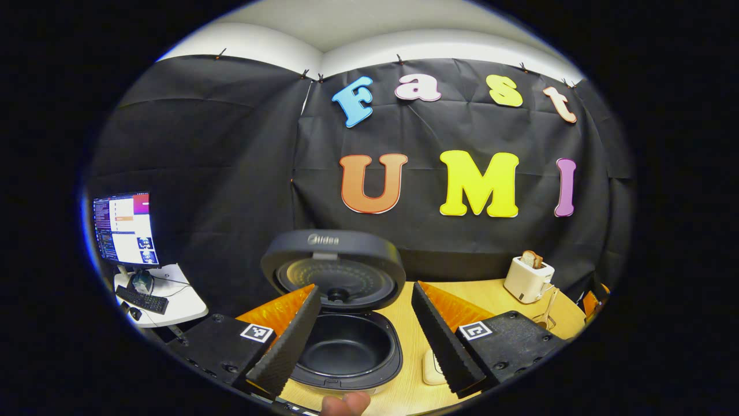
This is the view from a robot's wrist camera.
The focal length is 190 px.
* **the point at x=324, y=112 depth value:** 86.1 cm
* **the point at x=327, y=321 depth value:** 29.7 cm
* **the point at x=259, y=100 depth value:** 63.7 cm
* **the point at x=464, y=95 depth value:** 55.2 cm
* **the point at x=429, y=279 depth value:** 71.2 cm
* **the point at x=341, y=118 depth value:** 83.2 cm
